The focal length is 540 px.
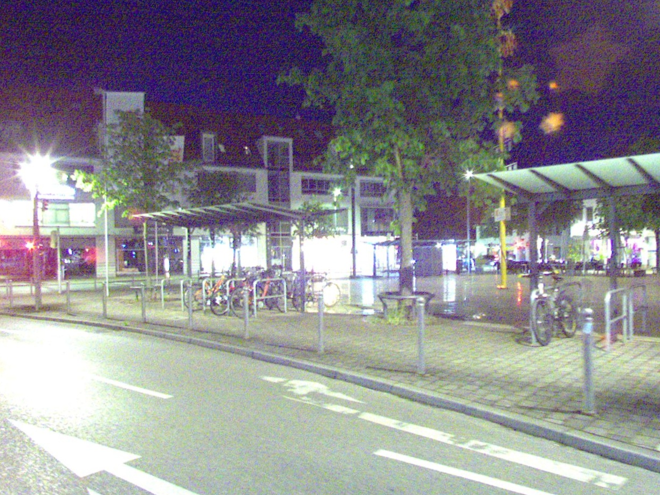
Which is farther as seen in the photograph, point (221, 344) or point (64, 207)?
point (64, 207)

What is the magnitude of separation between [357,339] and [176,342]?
3491 millimetres

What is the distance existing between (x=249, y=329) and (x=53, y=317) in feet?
23.5

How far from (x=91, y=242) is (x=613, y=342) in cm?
4540

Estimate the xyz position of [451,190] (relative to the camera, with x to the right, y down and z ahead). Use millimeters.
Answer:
(2529, -1164, 11339)

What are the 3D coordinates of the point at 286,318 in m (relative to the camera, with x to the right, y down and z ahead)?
(-1.00, 1.56, 12.13)

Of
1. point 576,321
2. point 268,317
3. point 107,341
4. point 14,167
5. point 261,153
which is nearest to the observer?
point 576,321

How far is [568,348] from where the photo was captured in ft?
25.0

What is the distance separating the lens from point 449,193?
11506 millimetres

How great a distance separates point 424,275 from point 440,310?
26001 mm

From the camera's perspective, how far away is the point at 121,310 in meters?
15.8

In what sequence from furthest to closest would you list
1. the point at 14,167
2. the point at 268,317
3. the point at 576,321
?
the point at 14,167
the point at 268,317
the point at 576,321

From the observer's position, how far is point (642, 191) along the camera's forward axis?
8.07 meters

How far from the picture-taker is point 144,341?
10122mm

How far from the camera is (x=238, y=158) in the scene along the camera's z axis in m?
53.8

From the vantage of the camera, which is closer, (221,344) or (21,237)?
(221,344)

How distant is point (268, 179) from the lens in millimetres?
54753

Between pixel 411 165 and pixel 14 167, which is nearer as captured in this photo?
pixel 411 165

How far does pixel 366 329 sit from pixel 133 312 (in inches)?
311

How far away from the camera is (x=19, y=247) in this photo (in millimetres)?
42589

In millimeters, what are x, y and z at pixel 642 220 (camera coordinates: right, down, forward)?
(20043, -1696, 35353)

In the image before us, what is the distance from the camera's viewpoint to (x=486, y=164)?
935 cm

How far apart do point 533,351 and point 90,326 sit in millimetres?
10141
